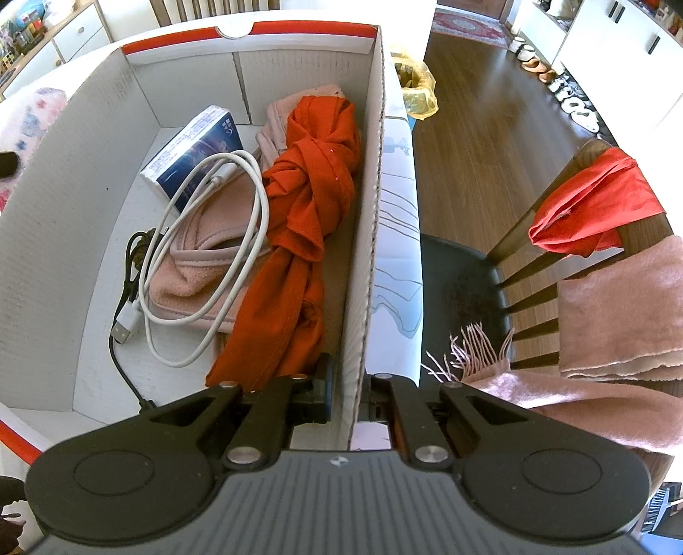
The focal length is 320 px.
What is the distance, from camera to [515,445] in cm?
5.3

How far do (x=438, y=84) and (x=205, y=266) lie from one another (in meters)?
1.687

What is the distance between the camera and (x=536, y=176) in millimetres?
1170

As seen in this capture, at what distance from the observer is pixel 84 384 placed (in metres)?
0.170

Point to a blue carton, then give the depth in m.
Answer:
(191, 150), 0.178 m

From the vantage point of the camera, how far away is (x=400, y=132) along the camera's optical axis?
24.7 centimetres

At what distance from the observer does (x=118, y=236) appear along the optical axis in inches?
8.22

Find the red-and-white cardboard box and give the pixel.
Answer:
[363,239]

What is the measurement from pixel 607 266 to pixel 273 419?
1.284 feet

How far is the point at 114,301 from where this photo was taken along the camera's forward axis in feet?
0.629

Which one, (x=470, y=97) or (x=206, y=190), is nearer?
(x=206, y=190)

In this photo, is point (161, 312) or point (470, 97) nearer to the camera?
point (161, 312)

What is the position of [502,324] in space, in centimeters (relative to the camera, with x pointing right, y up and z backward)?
(28.9, -7.0, -50.7)

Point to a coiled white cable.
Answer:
(213, 265)

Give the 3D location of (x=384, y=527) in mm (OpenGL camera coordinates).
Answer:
(7, -36, -37)

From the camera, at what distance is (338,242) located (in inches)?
7.53

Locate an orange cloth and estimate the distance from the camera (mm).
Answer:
(307, 222), 140 mm

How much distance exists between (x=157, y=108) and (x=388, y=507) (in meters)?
0.313

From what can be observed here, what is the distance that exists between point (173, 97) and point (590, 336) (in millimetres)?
500

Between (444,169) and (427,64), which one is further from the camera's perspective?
(427,64)

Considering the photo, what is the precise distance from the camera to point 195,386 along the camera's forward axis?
17.6 centimetres
